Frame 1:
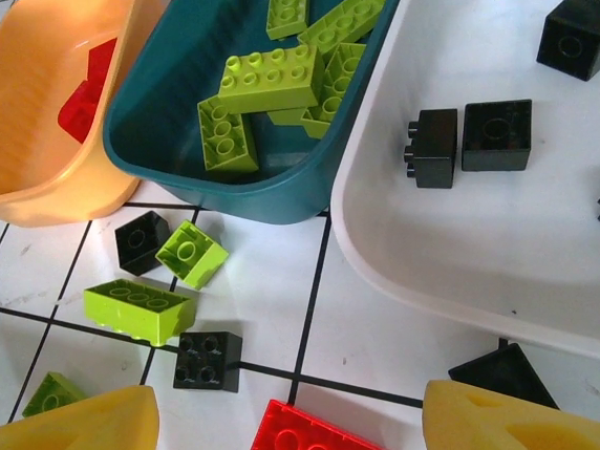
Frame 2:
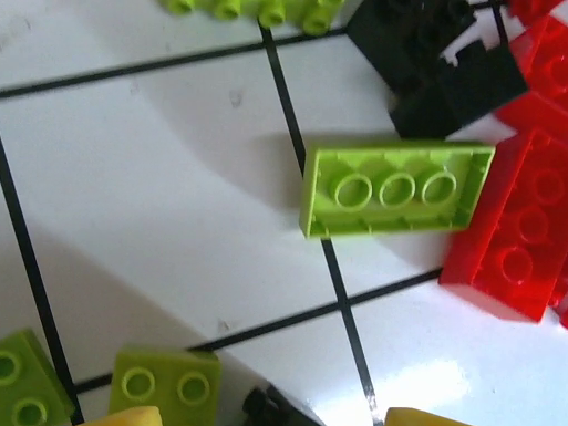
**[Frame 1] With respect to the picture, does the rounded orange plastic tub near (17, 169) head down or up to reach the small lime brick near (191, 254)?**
down

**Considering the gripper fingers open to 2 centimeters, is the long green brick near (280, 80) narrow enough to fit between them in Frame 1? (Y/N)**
N

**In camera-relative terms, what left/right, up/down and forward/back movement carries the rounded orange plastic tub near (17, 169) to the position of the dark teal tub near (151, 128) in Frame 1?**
right 14.9 centimeters; up 1.2 centimeters; back 8.2 centimeters

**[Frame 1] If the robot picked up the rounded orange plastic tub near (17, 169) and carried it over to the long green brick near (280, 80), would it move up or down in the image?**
up

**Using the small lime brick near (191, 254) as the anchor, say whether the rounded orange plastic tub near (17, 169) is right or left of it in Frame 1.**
left

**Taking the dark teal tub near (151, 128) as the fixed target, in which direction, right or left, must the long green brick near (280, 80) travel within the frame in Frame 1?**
left

